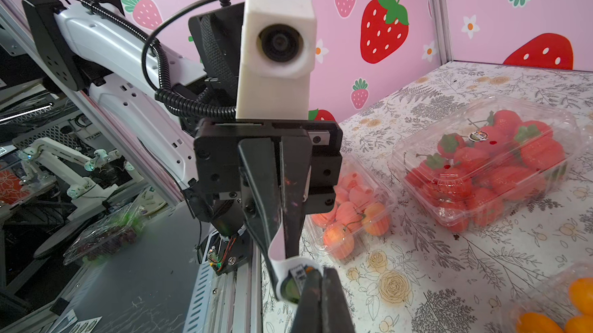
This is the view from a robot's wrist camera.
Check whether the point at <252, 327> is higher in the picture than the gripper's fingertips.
No.
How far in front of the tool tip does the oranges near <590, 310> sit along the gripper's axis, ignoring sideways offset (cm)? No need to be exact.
It's 5 cm.
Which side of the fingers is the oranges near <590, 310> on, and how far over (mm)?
That's 220 mm to the right.
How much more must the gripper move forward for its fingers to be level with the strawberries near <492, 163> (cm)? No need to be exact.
About 19 cm along the axis.
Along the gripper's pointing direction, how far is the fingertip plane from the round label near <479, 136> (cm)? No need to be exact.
Around 22 cm to go.
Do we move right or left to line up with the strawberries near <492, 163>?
Right, judging by the image.
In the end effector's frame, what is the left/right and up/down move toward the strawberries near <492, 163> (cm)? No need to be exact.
Move 22 cm to the right and 5 cm down.
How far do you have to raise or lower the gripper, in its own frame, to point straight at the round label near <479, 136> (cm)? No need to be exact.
In the gripper frame, the vertical correction needed to align with the round label near <479, 136> is 3 cm down.
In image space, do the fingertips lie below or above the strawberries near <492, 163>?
The fingertips appear below the strawberries near <492, 163> in the frame.
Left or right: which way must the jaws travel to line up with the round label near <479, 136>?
Confirmed: right.
